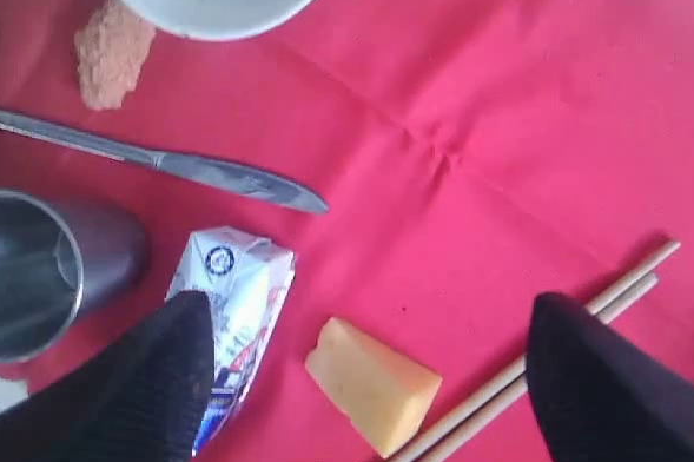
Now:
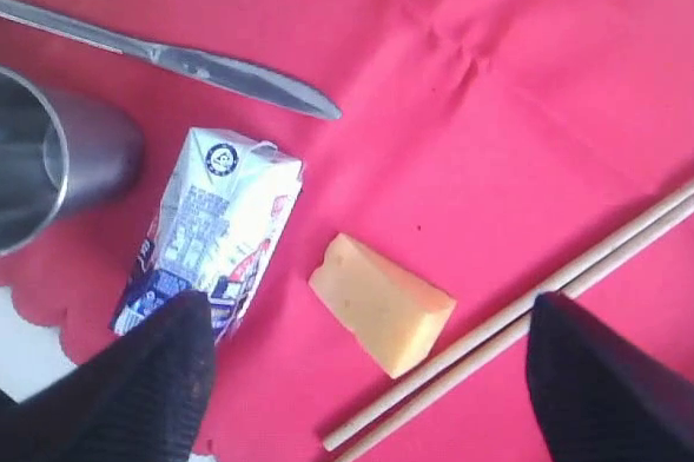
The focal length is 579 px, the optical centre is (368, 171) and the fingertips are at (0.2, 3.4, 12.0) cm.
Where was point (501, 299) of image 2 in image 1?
[483, 374]
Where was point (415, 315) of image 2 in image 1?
[403, 394]
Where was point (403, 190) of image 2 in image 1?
[388, 274]
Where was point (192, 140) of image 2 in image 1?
[193, 244]
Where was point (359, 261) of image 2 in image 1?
[350, 343]
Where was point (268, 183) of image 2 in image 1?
[262, 279]
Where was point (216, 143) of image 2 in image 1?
[214, 246]
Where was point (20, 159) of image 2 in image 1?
[36, 268]
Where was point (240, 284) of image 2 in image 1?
[240, 373]
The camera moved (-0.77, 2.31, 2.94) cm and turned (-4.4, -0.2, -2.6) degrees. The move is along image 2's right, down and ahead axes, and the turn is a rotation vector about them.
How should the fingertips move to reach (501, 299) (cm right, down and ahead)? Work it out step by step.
Same point in image 1: (483, 374)
Lens distortion: small
Without the rotation = (483, 374) rotated by (4.4, 0.2, 2.6) degrees = (474, 330)
Disparity in y = 330 − 299 = 31 px
Pixels from centre = 330 − 171 = 159 px
Depth = (focal length × move down − pixels from centre × move ahead) ÷ disparity = (579 × 2.31 − 159 × 2.94) ÷ 31 = (1337.49 − 467.46) ÷ 31 = 870.03 ÷ 31 = 28.1 cm
Right of the camera = (x − centre x) × depth ÷ focal length = (501 − 368) × 28.1 ÷ 579 = 6.5 cm
Down from the camera = (y − centre y) × depth ÷ focal length = (299 − 171) × 28.1 ÷ 579 = 6.2 cm
From the fingertips = (right, down, depth) − fingertips = (6.5, 6.2, 28.1) − (0.2, 3.4, 12.0) = (6.3, 2.8, 16.1) cm
If I closed now, would that point be between the fingertips? no
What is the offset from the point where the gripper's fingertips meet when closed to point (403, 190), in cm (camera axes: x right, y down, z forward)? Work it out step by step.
Same point in image 1: (388, 274)
Lens distortion: small
Without the rotation = (388, 274) rotated by (4.4, 0.2, 2.6) degrees = (386, 230)
Disparity in y = 230 − 190 = 40 px
Pixels from centre = 230 − 171 = 59 px
Depth = (focal length × move down − pixels from centre × move ahead) ÷ disparity = (579 × 2.31 − 59 × 2.94) ÷ 40 = (1337.49 − 173.46) ÷ 40 = 1164.03 ÷ 40 = 29.1 cm
Right of the camera = (x − centre x) × depth ÷ focal length = (403 − 368) × 29.1 ÷ 579 = 1.8 cm
Down from the camera = (y − centre y) × depth ÷ focal length = (190 − 171) × 29.1 ÷ 579 = 1.0 cm
From the fingertips = (right, down, depth) − fingertips = (1.8, 1.0, 29.1) − (0.2, 3.4, 12.0) = (1.6, -2.4, 17.1) cm
If I closed now, would that point be between the fingertips? no
